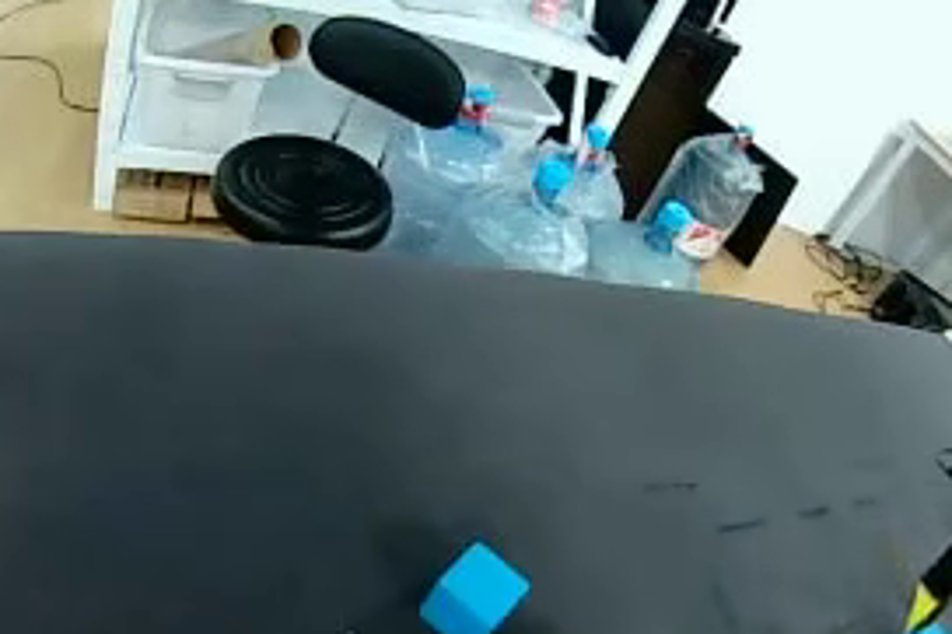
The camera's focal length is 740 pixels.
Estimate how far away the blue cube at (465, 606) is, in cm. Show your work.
Physical size ≈ 3.9 cm
Opposite edges: (443, 632), (506, 561)
Size in the image = sqrt((506 - 443)^2 + (632 - 561)^2) = 95 px
Distance from the camera = focal length * physical size / size in the image = 740 * 3.9 / 95 = 30.4 cm
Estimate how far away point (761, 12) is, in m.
1.99
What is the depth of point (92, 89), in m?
1.69
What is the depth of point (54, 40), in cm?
179.0
